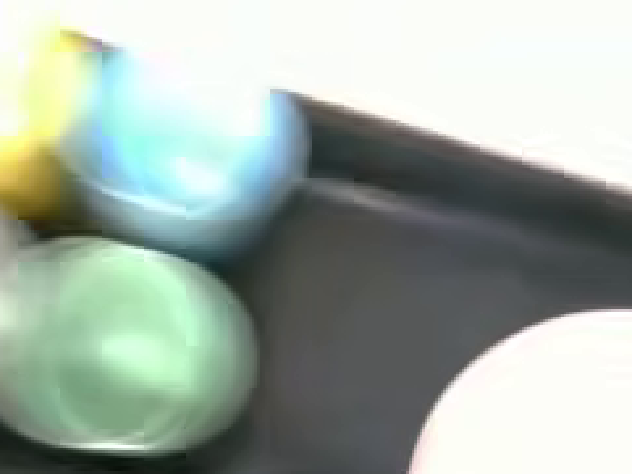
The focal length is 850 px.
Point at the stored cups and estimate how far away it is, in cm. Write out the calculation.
Position in the image: (116, 344)
Opposite edges: (92, 451), (143, 248)
Apparent size = sqrt((143 - 92)^2 + (451 - 248)^2) = 209 px
Actual size: about 8.0 cm
Distance = focal length * actual size / apparent size = 850 * 8.0 / 209 = 32.5 cm
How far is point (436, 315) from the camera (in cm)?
45.1
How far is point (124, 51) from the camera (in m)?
0.359
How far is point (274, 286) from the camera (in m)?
0.430
